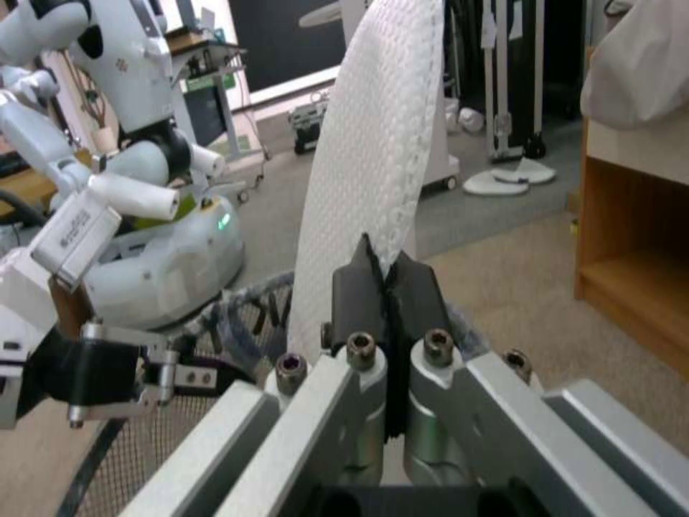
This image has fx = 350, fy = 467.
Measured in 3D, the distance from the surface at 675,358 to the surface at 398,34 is 826 mm.
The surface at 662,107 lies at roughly 526 mm from the camera.
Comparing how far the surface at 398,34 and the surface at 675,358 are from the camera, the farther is the surface at 675,358.
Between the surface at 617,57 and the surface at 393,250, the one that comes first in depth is the surface at 393,250.
